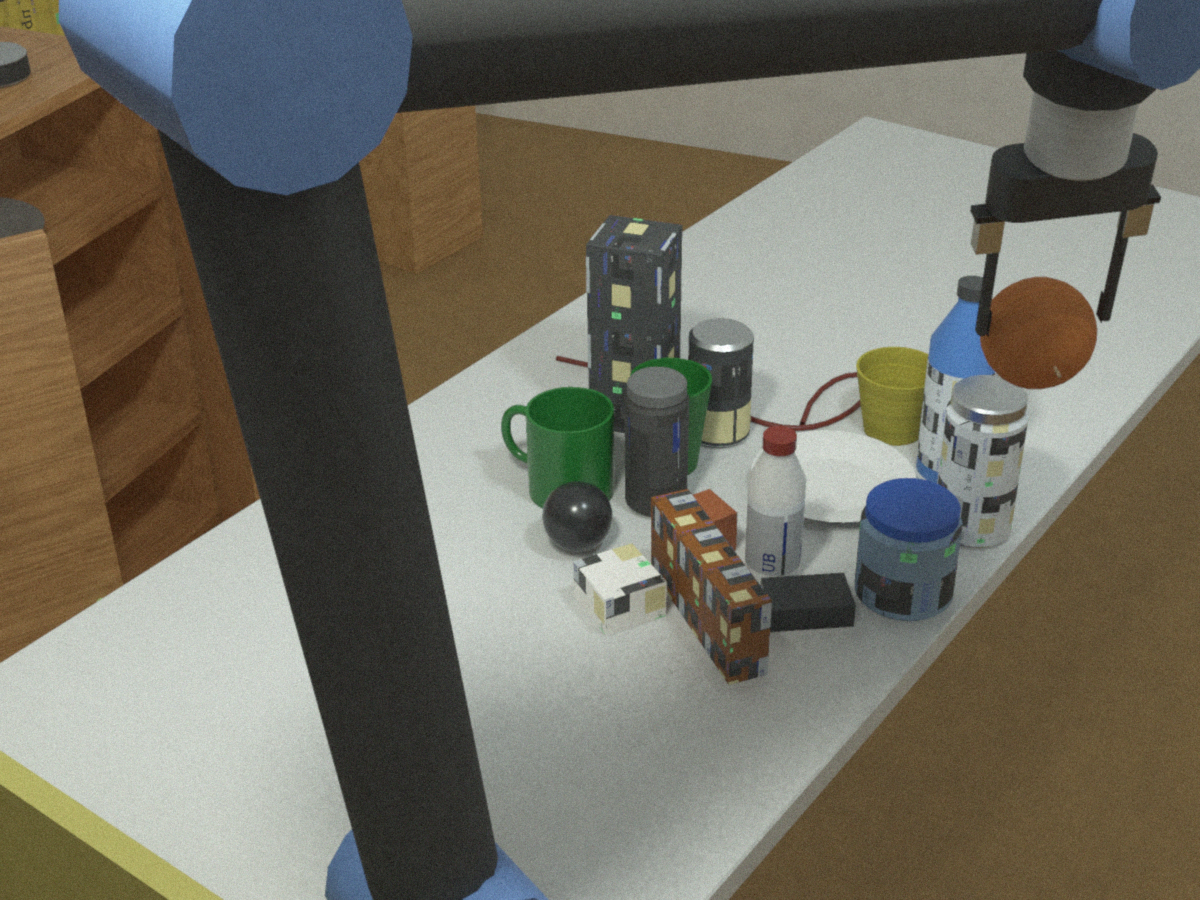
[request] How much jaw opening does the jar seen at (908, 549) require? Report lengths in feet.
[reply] 0.3 feet.
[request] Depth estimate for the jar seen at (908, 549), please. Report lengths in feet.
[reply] 4.6 feet.
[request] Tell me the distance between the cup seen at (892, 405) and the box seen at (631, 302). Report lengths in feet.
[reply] 0.9 feet.
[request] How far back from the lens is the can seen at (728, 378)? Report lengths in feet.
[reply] 5.3 feet.
